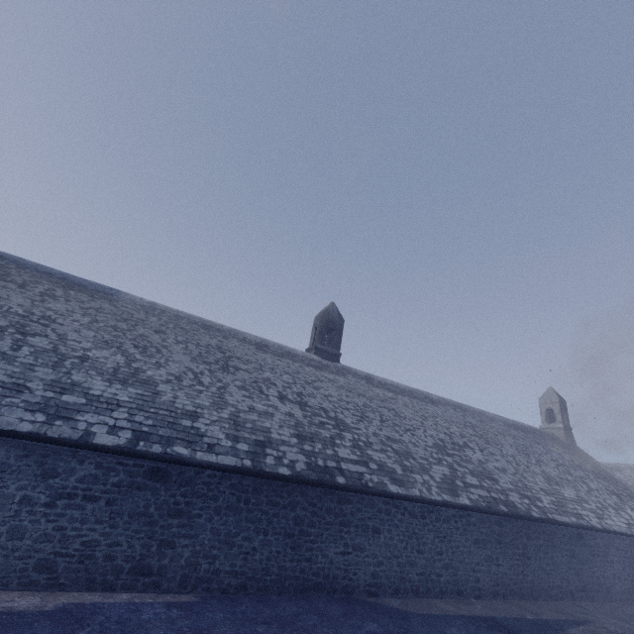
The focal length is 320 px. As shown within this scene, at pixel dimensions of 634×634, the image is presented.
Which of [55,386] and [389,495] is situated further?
[389,495]

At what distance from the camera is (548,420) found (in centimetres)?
2775

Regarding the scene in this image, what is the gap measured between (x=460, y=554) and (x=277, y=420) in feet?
27.0

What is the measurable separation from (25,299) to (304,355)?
40.2ft

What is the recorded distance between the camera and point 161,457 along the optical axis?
8.13 meters

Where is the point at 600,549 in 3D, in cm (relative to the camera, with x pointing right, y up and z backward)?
(1360, -1114, -1520)

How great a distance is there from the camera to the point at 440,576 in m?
10.9

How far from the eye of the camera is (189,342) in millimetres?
13820

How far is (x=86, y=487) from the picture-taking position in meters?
7.42

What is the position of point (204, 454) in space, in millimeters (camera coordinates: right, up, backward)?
(-3106, -3790, -8758)

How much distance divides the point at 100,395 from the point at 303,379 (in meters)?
8.69

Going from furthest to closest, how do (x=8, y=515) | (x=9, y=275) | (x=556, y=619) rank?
1. (x=9, y=275)
2. (x=556, y=619)
3. (x=8, y=515)

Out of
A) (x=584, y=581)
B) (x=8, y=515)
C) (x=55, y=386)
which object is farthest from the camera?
(x=584, y=581)

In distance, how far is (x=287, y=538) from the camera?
906 cm

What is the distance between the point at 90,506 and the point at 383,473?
891 centimetres

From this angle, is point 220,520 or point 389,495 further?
point 389,495

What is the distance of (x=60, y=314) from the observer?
447 inches

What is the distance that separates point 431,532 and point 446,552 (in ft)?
2.97

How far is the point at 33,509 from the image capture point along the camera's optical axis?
6910 millimetres

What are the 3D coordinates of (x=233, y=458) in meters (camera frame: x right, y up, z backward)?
(-2.40, -4.05, -9.09)

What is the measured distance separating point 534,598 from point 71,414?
17628 millimetres

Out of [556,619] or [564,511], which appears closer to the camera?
[556,619]

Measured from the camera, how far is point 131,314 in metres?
13.7
